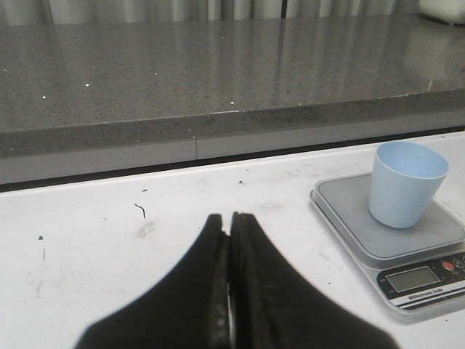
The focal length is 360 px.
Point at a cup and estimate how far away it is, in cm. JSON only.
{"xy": [404, 190], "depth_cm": 38.1}
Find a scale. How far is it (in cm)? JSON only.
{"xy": [414, 265], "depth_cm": 39.5}
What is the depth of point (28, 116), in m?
0.519
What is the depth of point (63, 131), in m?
0.499
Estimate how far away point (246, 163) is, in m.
0.601
